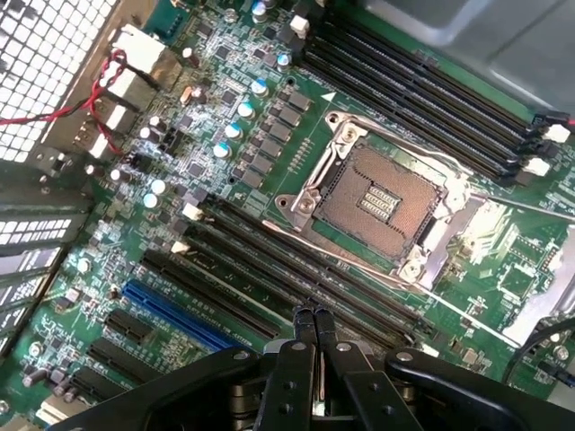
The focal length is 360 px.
Input: What is the distance between the camera and point (197, 409)? No need to be exact. Tell me briefly.
Output: The camera depth at point (197, 409) is 89 mm.
Input: Looking at this photo, is point (367, 199) or point (488, 401) farther from where the picture was taken? Answer in a sentence.
Output: Between point (367, 199) and point (488, 401), the greater distance from the camera belongs to point (367, 199).
Input: So how far away from us is point (278, 54) in this picture? No need to be exact. Tell me briefly.
Output: The camera is separated from point (278, 54) by 204 mm.
Input: What is the direct line distance between point (529, 366) and the empty processor socket at (377, 202)? No need to be exact. Answer in a sentence.
Output: The distance from point (529, 366) to the empty processor socket at (377, 202) is 128 mm.
